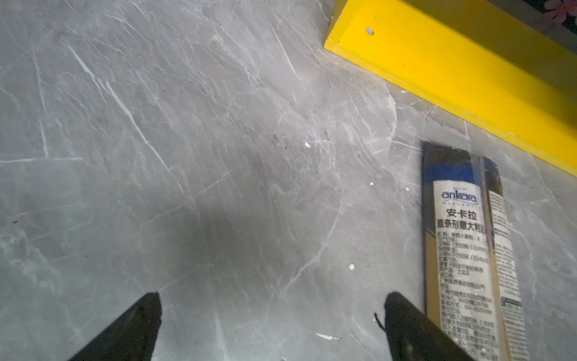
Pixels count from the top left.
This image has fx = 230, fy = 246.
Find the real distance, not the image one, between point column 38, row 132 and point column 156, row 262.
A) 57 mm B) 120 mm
B
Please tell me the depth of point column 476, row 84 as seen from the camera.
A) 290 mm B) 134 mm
A
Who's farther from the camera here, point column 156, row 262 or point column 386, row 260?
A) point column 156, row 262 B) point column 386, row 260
B
